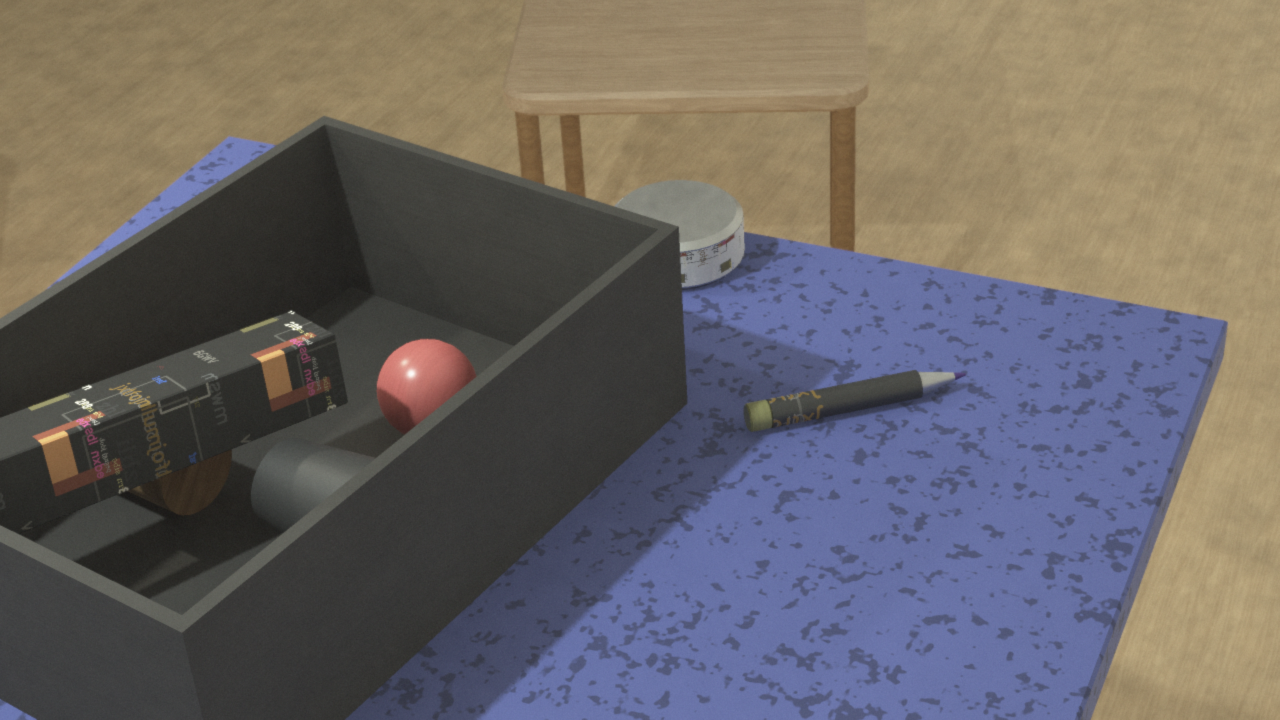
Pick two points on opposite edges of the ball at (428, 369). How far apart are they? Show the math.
True span ≈ 5.3 cm
Endpoints: (381, 407), (455, 348)
Span in the image = √((455 - 381)² + (407 - 348)²) = 95 px
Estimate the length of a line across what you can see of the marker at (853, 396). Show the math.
True span ≈ 13.4 cm
Endpoints: (744, 418), (965, 374)
Span in the image = √((965 - 744)² + (418 - 374)²) = 225 px
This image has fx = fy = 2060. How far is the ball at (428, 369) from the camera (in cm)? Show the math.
Distance from the camera = focal length · true span / span in the image = 2060 · 5.3 / 95 = 114.9 cm
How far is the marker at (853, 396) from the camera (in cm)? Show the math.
Distance from the camera = focal length · true span / span in the image = 2060 · 13.4 / 225 = 122.7 cm
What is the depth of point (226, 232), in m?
1.200
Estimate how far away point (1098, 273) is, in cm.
290.1
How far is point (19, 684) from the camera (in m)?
1.000
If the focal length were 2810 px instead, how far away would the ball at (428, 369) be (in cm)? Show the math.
Distance from the camera = focal length · true span / span in the image = 2810 · 5.3 / 95 = 156.8 cm
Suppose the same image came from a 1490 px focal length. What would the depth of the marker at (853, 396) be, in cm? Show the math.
Distance from the camera = focal length · true span / span in the image = 1490 · 13.4 / 225 = 88.7 cm
